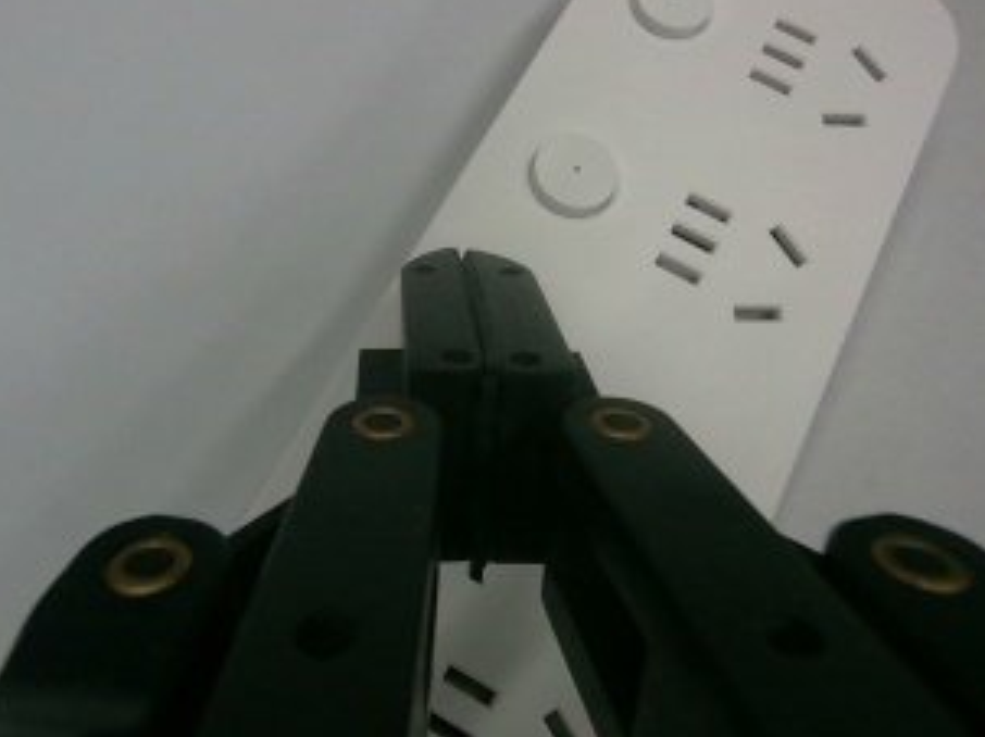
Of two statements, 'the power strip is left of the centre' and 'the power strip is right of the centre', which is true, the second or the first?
the second
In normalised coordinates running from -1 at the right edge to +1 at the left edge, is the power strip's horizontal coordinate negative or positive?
negative
